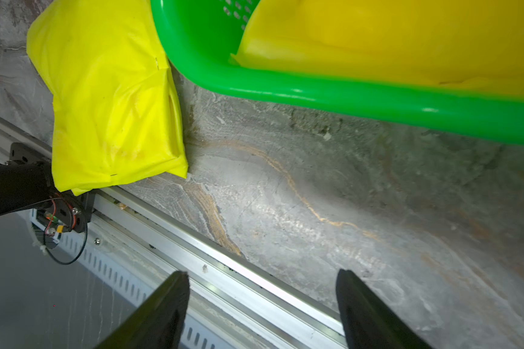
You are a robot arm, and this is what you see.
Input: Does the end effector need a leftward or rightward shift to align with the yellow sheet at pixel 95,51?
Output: Left
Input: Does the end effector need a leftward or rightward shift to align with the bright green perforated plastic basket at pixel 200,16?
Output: Left
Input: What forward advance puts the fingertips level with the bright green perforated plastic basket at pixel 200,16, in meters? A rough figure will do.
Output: 0.11 meters
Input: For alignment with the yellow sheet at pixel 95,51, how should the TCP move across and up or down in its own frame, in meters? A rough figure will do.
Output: 0.19 meters left / 0.09 meters up
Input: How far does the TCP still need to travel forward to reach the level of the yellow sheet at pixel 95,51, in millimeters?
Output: 184 millimeters
